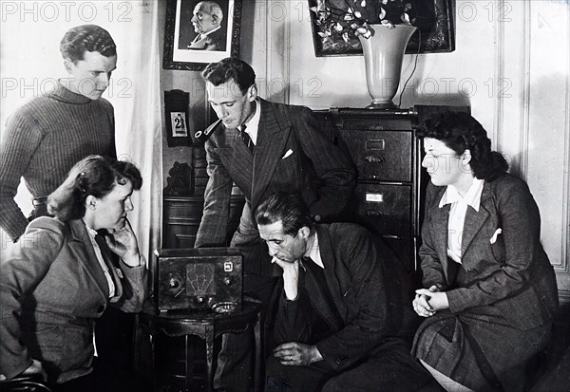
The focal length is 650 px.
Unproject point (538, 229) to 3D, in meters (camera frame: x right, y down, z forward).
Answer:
(0.86, 0.11, 2.20)

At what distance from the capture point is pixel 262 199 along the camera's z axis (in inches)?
94.7

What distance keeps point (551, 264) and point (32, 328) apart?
68.2 inches

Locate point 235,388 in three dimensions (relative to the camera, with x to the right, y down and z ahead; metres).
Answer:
(-0.19, 0.72, 2.42)

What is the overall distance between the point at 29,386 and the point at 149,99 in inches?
41.3

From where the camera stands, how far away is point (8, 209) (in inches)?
84.0

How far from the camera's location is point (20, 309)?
2051mm

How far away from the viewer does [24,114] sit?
2.18 metres

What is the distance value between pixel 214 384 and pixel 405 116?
1214mm

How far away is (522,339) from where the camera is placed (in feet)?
7.22

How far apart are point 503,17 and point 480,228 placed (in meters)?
0.75

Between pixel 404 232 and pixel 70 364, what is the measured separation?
1243mm

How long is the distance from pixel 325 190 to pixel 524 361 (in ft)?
2.98

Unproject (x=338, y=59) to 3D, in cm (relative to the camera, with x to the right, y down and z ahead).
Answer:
(21, -54, 256)

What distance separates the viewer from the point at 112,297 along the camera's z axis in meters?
2.27

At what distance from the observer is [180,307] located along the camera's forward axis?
2293mm

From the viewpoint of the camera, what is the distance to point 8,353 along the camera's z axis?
2016 mm

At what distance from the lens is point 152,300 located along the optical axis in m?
2.36
